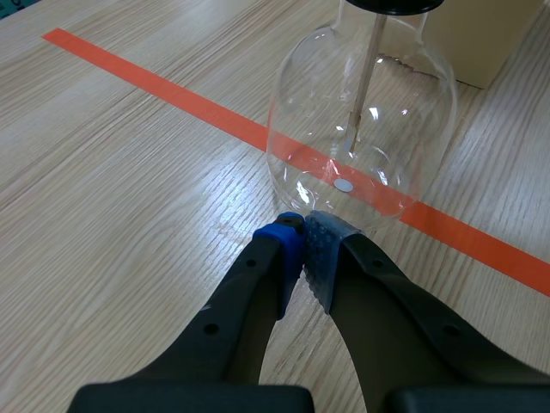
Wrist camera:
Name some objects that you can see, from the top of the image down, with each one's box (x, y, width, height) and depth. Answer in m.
- clear glass flask: [267, 0, 189, 230], 0.266 m
- cardboard box: [423, 0, 121, 88], 0.244 m
- orange tape strip: [43, 28, 507, 268], 0.186 m

